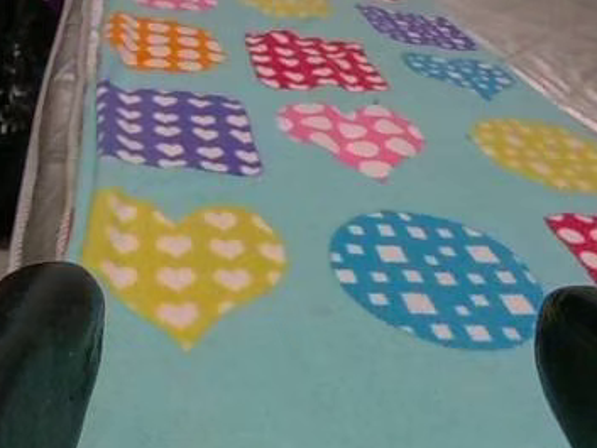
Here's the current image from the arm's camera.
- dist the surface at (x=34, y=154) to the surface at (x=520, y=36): 676mm.
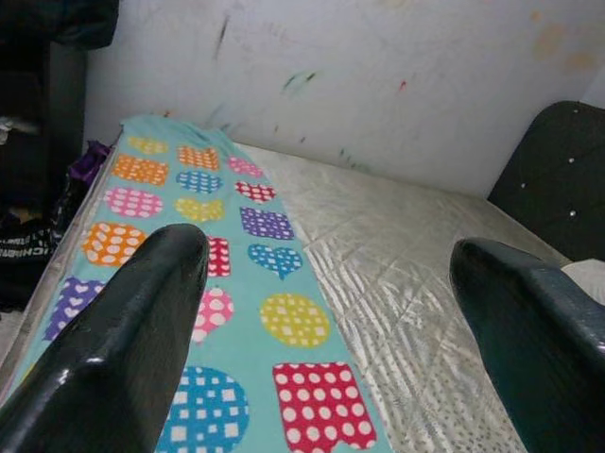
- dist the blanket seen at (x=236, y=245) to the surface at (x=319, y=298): 212mm.
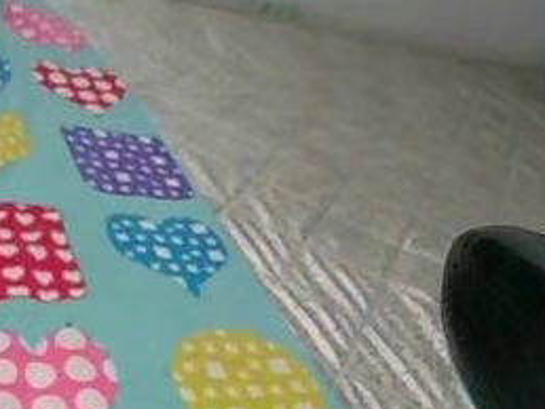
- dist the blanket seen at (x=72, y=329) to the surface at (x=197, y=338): 109mm.
